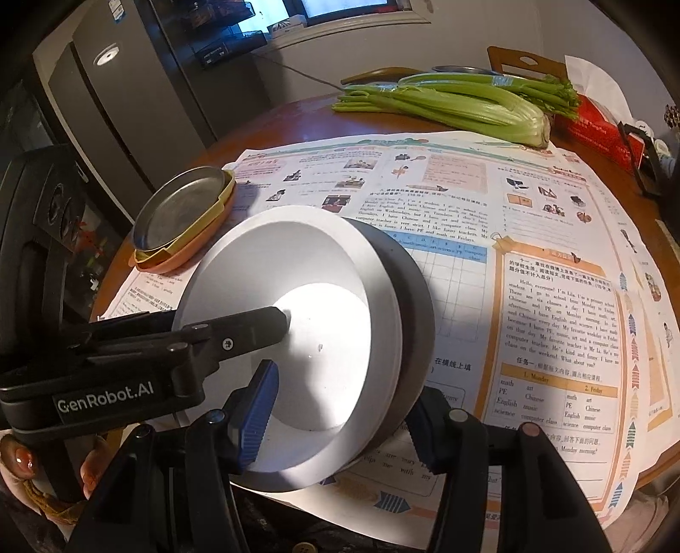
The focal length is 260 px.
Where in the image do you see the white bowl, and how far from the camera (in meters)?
[298, 298], 0.136 meters

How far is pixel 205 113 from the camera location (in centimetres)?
73.6

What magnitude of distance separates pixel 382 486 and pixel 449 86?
18.25 inches

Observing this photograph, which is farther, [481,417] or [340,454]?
[481,417]

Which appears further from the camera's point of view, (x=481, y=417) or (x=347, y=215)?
(x=347, y=215)

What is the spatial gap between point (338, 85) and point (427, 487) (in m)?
1.536

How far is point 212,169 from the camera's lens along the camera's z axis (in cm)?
27.2

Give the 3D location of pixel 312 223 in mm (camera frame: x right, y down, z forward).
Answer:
(-9, -27, 94)

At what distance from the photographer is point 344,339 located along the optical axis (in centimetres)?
12.0

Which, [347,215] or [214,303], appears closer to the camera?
[214,303]

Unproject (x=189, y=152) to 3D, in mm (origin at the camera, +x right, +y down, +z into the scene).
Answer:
(-592, -583, 805)

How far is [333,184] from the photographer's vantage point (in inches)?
9.84

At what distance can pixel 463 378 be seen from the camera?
0.120 metres

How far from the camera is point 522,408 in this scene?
0.101 m

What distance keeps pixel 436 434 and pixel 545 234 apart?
0.596ft

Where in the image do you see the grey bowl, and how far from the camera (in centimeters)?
[412,298], 8.8 centimeters

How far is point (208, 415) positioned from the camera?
74mm

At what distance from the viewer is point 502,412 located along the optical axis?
104 millimetres

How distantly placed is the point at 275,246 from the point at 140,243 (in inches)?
9.84

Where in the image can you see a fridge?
(128,85)
